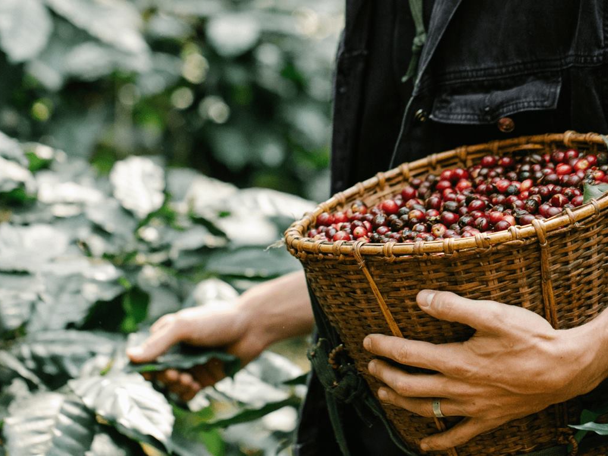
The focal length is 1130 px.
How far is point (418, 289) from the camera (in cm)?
90.9
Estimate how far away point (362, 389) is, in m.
1.044
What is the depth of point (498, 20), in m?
1.056
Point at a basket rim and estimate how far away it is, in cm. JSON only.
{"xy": [481, 239], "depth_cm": 86.3}
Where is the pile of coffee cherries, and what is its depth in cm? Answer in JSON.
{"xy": [473, 198], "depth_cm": 97.6}
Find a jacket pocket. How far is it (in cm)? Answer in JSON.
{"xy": [496, 98], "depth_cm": 106.2}
